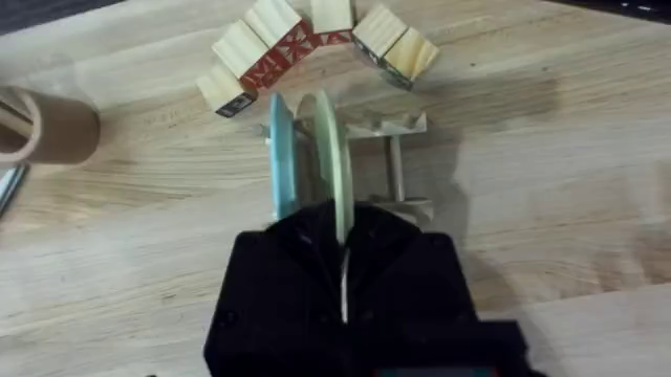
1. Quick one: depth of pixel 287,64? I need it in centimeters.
30.7cm
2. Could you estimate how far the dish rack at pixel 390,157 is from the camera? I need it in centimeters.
30.7cm
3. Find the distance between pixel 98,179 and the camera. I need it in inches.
13.4in
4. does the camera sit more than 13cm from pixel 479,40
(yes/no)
yes
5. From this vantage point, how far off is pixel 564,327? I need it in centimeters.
29.6cm
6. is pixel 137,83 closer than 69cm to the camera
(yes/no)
yes
